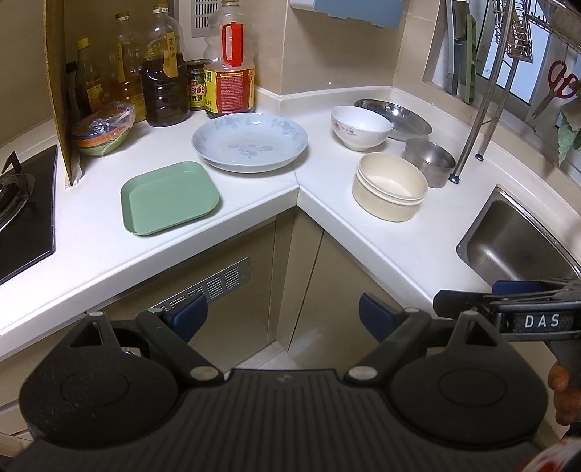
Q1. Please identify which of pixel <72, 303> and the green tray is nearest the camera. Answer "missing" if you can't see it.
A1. Pixel <72, 303> is the nearer one.

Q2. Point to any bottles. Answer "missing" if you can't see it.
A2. <229, 72>

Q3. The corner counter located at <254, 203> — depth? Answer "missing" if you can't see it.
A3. Somewhere near 38.4 cm.

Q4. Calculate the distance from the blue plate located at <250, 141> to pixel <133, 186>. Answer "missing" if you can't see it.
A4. Somewhere around 22.8 cm.

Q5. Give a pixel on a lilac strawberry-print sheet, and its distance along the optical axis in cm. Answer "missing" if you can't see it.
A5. missing

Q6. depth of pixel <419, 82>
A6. Maybe 69.0 cm.

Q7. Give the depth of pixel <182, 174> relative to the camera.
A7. 41.7 cm from the camera.

